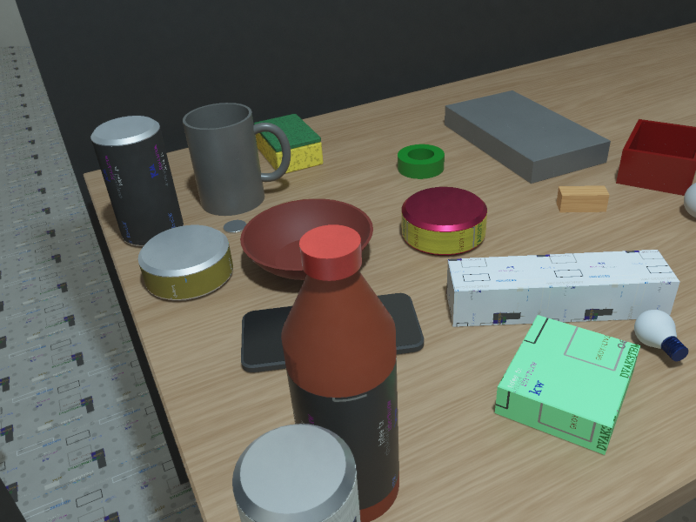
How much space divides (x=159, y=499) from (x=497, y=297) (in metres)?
0.962

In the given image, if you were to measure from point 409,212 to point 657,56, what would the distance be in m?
0.688

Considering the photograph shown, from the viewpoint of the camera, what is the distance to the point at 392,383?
0.349 metres

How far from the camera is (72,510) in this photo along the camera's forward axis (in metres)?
1.223

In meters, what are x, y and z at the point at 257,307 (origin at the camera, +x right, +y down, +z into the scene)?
(-0.082, 0.042, 0.577)

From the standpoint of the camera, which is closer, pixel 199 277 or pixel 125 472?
pixel 199 277

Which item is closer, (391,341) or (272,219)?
(391,341)

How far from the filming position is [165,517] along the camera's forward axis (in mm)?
1198

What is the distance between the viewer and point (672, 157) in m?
0.676

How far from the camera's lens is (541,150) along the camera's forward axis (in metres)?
0.737

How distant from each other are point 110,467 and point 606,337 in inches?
44.31

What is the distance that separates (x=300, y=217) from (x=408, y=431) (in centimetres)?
28.6

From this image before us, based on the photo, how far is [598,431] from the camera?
1.367ft

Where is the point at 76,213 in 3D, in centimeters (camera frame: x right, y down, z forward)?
(-92.6, -16.2, 218.3)

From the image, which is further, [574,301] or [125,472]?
[125,472]

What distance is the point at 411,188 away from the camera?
0.742 meters

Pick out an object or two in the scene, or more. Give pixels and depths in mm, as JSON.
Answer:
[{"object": "bulb", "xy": [659, 333], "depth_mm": 486}, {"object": "sponge", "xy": [298, 140], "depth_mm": 782}]

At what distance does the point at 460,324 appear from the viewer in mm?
536
